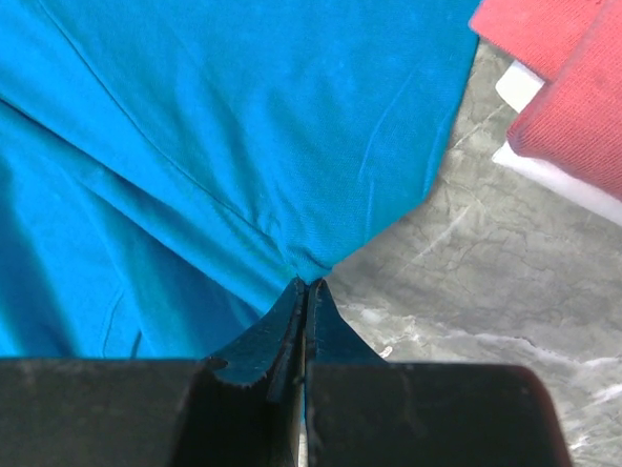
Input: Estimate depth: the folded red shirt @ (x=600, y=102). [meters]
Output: 0.079 m
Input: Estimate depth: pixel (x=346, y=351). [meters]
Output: 0.082 m
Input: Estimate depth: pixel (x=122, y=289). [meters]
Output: 0.208 m
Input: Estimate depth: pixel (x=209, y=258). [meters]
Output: 0.176 m
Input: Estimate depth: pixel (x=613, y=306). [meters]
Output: 0.145 m
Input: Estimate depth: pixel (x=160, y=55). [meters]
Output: 0.156 m
